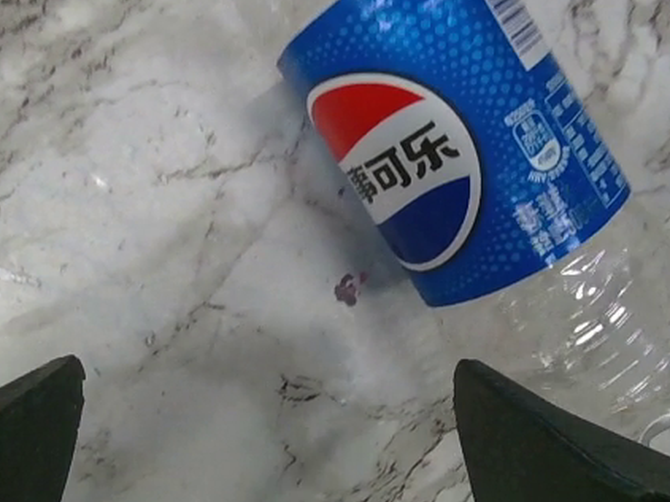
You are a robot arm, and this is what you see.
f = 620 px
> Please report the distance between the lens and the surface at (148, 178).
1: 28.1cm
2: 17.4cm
2
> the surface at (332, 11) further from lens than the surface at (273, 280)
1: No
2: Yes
1
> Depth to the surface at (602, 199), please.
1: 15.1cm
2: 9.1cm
1
